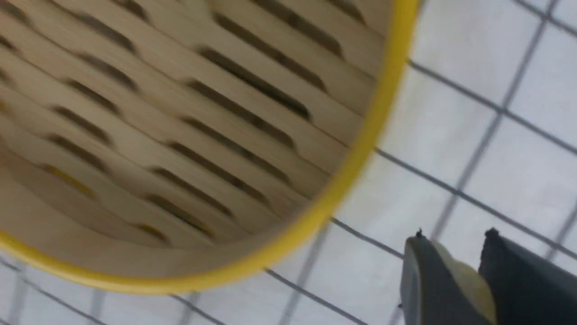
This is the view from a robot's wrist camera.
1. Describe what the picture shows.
A round tan container with a slatted base and a yellow rim sits on a white surface with a dark grid, with dark gripper fingers at the lower right.
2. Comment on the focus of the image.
Soft and somewhat blurry
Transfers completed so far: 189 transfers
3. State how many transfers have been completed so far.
So far, 189 transfers have been completed.
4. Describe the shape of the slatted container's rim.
The rim is rounded, curving like part of a circle.
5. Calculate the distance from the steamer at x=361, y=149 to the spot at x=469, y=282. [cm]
5.1
